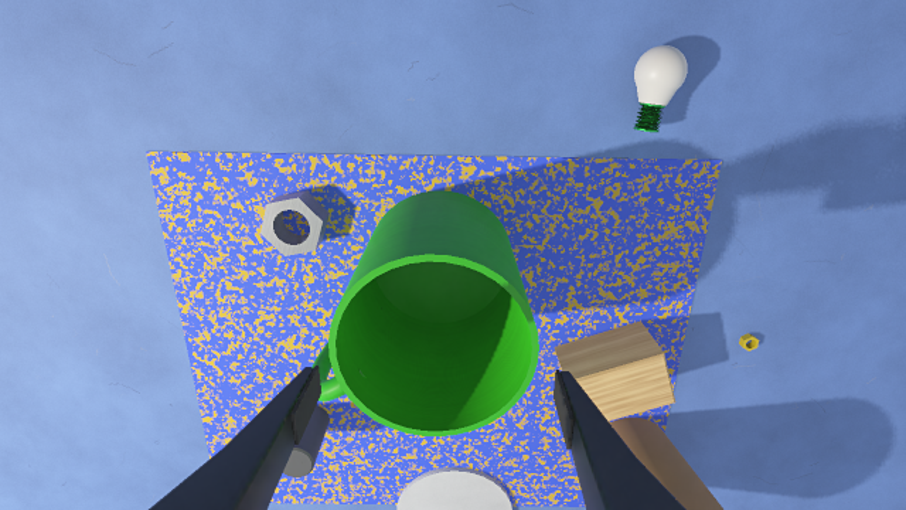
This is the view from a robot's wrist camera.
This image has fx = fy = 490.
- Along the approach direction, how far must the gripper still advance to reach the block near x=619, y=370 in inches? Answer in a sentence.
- The axial distance from the jaws to the block near x=619, y=370 is 3.8 inches.
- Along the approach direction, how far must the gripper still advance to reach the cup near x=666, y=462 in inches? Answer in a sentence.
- The axial distance from the jaws to the cup near x=666, y=462 is 3.5 inches.
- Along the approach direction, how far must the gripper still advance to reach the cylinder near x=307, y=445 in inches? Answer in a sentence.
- The axial distance from the jaws to the cylinder near x=307, y=445 is 3.7 inches.
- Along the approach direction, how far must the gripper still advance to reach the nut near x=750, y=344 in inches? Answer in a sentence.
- The axial distance from the jaws to the nut near x=750, y=344 is 5.4 inches.
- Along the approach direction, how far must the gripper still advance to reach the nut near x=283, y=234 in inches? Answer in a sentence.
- The axial distance from the jaws to the nut near x=283, y=234 is 4.9 inches.
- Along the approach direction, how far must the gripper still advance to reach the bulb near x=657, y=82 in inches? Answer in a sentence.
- The axial distance from the jaws to the bulb near x=657, y=82 is 4.5 inches.
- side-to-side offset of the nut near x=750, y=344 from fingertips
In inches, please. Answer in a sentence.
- The lateral shift required before the jaws line up with the nut near x=750, y=344 is 7.8 inches right.
